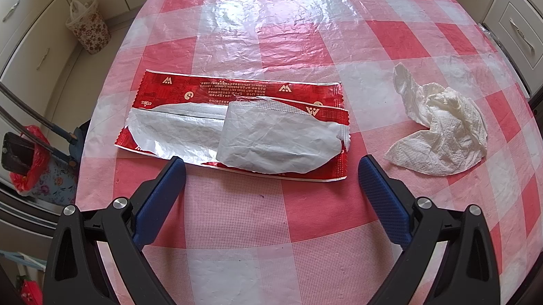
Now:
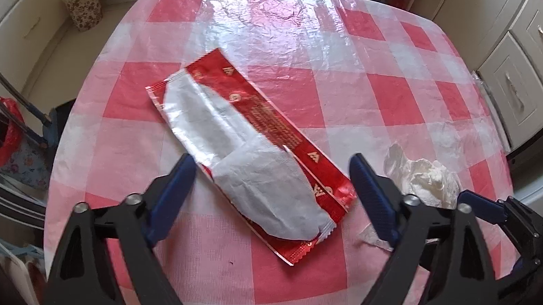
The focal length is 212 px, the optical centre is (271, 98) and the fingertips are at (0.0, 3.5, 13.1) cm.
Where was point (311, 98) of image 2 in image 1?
[317, 44]
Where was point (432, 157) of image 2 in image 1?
[444, 84]
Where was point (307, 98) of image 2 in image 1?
[313, 45]
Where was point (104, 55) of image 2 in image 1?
[124, 46]
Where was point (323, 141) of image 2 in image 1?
[334, 75]
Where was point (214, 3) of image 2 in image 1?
out of view
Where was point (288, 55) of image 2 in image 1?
[291, 15]
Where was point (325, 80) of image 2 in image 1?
[328, 29]
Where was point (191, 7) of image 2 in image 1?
out of view
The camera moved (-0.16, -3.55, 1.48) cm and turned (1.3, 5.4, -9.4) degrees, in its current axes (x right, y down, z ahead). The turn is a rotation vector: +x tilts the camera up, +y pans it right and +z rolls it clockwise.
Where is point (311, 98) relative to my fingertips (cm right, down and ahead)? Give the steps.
In image 1: (317, 44)
Lens distortion: small
With the camera's turn undone = (317, 44) rotated by (-1.3, -5.4, 9.4) degrees = (304, 56)
Disparity in y = 56 - 98 = -42 px
Pixels from centre = 56 - 98 = -42 px
Depth = (focal length * move down - pixels from centre * move ahead) / disparity = (212 * (-3.55) - (-42) * 1.48) / (-42) = (-752.6 - (-62.16)) / (-42) = -690.44 / (-42) = 16.4 cm
Right of the camera = (x - centre x) * depth / focal length = (311 - 271) * 16.4 / 212 = 3.1 cm
Down from the camera = (y - centre y) * depth / focal length = (98 - 98) * 16.4 / 212 = 0.0 cm
From the fingertips = (right, down, depth) - fingertips = (3.1, 0.0, 16.4) - (0.0, 3.5, 13.1) = (3.1, -3.5, 3.3) cm
If I closed now, would that point be between the fingertips? no
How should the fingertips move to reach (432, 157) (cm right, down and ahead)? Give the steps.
In image 1: (444, 84)
Lens distortion: too large to triangulate
Depth ~ 14.1 cm
Right of the camera ~ 14.2 cm
Down from the camera ~ 5.2 cm
From the fingertips = (right, down, depth) - fingertips = (14.2, 5.2, 14.1) - (0.0, 3.5, 13.1) = (14.2, 1.7, 1.0) cm
If I closed now, would that point be between the fingertips? no
